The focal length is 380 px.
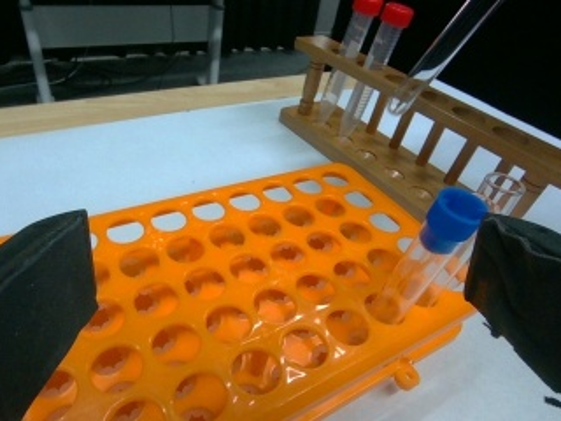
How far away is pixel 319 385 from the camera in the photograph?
0.139 metres

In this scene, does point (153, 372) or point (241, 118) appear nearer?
point (153, 372)

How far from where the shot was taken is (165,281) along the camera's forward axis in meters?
0.160

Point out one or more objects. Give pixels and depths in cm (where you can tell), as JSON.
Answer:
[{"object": "uncapped clear tube", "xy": [497, 186]}, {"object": "wooden rack", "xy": [470, 132], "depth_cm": 25.7}, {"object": "blue-capped tube", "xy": [435, 255], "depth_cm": 13.8}]

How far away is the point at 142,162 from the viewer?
30.3cm

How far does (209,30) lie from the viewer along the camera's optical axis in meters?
1.665

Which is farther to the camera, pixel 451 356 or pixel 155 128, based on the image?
pixel 155 128

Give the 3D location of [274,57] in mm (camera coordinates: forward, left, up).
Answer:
(2421, 44, 978)

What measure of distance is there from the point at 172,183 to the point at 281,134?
13.4 cm

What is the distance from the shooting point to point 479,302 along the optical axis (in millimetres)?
87

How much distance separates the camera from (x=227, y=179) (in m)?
0.305

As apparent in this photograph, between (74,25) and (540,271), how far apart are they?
1.700 meters

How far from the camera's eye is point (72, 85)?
5.379 feet

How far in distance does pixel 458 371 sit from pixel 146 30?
170.5 centimetres

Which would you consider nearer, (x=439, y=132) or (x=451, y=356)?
(x=451, y=356)

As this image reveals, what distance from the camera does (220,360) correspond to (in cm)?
13.8

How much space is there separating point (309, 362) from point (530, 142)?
205 mm

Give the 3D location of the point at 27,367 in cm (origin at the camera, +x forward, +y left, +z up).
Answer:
(6.1, 4.4, -2.7)
